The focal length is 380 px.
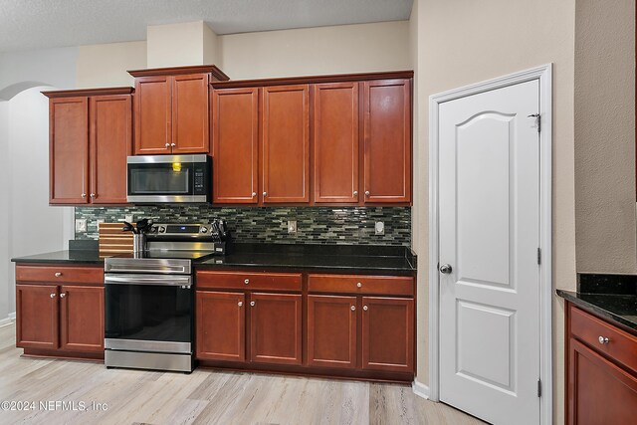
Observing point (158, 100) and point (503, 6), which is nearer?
point (503, 6)

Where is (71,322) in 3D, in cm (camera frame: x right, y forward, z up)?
(-204, 313, -91)

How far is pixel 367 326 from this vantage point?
2770 millimetres

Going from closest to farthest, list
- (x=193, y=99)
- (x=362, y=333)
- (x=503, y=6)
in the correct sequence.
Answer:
(x=503, y=6) < (x=362, y=333) < (x=193, y=99)

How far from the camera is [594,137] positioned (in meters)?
1.90

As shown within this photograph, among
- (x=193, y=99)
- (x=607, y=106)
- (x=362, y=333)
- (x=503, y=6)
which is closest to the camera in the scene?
(x=607, y=106)

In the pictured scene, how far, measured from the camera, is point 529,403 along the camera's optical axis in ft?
7.02

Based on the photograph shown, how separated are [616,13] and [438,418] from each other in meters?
2.43

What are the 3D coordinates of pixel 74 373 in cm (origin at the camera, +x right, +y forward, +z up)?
(-191, 296, -126)

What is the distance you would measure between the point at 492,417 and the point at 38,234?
202 inches

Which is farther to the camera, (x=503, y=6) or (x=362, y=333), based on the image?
(x=362, y=333)

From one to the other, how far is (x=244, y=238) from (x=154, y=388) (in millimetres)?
1407

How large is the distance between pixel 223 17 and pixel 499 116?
247cm

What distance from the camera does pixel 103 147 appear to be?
3430mm

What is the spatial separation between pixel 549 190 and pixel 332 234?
1.82m

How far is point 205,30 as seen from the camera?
343 cm

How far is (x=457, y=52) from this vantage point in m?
2.45

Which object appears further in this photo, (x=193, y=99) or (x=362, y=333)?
(x=193, y=99)

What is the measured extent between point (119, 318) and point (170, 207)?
1.11m

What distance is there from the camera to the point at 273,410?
244cm

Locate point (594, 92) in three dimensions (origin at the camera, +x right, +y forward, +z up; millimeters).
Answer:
(1381, 1896, 602)

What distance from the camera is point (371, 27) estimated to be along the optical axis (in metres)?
3.41

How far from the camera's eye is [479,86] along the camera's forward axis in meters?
2.31
